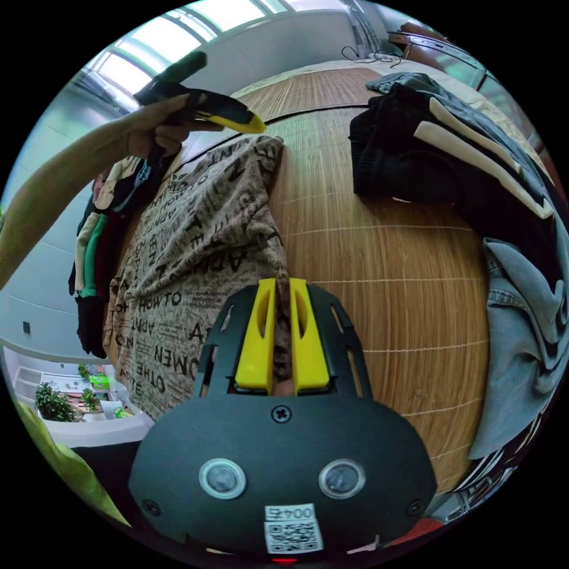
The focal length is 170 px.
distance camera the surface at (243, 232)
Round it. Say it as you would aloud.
Twenty-one centimetres
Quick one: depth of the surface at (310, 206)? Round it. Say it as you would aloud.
Twenty-two centimetres
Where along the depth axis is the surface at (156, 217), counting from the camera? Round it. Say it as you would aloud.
Forty centimetres
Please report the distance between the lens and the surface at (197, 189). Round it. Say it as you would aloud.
Thirty-four centimetres
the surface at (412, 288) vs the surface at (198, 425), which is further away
The surface at (412, 288)
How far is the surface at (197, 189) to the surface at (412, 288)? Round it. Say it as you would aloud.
Forty-eight centimetres
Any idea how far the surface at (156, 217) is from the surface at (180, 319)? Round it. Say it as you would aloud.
Thirty-eight centimetres
